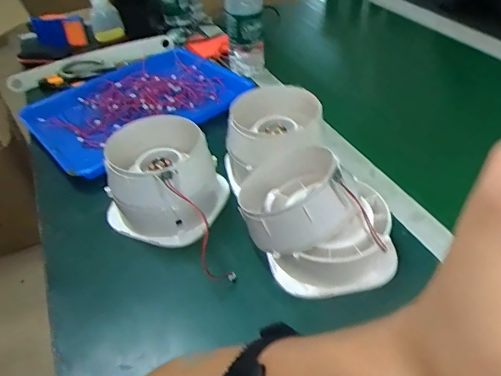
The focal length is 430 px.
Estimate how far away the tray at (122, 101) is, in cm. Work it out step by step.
Edge pixels: (56, 162), (250, 80)
True size ≈ 37.2 cm
Apparent size = sqrt((250 - 56)^2 + (162 - 80)^2) = 211 px
Distance from the camera = focal length * true size / apparent size = 430 * 37.2 / 211 = 75.8 cm
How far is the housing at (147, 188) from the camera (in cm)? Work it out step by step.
Edge pixels: (166, 115), (166, 247)
True size ≈ 16.4 cm
Apparent size = 247 - 115 = 132 px
Distance from the camera = focal length * true size / apparent size = 430 * 16.4 / 132 = 53.4 cm
